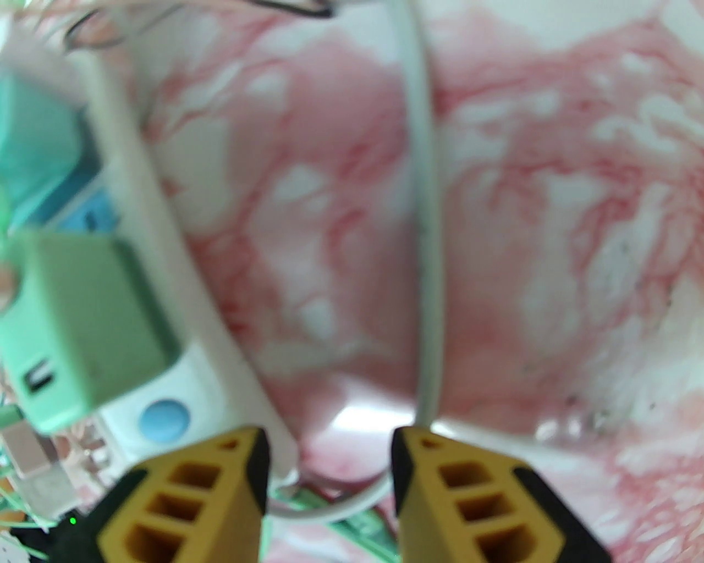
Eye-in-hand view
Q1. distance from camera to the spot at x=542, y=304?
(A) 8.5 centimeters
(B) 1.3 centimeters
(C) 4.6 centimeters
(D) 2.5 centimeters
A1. A

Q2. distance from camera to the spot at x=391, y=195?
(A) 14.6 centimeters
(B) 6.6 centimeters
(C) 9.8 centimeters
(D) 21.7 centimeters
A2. C

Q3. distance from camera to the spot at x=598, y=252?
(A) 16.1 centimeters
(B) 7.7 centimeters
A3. B

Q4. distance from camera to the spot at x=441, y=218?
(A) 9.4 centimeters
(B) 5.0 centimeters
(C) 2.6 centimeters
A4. A

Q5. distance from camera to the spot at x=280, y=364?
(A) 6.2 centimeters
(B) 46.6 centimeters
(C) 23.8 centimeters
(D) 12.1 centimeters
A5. D

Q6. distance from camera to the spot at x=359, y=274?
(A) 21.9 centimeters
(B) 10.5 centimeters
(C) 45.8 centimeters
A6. B

